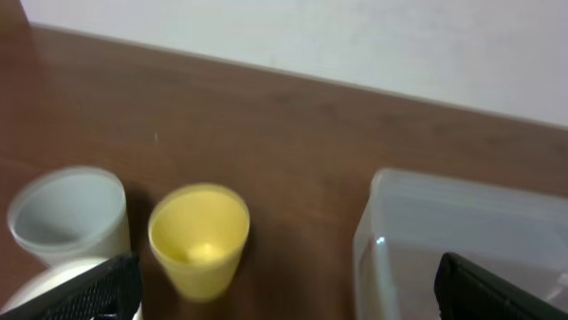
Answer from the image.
Which would the camera see as farther away: pixel (x=467, y=209) or pixel (x=27, y=109)?
=> pixel (x=27, y=109)
How far is pixel (x=181, y=160) from me, looking through this camera? (in cm) Roughly is fine. Just the number.
=> 40
distance from camera to pixel (x=401, y=253)? (in cm) Roughly is fine. Just the number.
=> 35
Pixel (x=164, y=216) — depth? (in cm) Roughly is fine. Just the number.
=> 26
Pixel (x=268, y=40) — depth? (in cm) Roughly is fine. Just the number.
=> 55
Determine the distance from pixel (x=401, y=253) to pixel (x=164, y=216). (in cm) Roughly is fine. Just the number.
=> 26
How far is pixel (x=27, y=109) away from pixel (x=5, y=69)? (in cm) Roughly is fine. Just the number.
=> 12
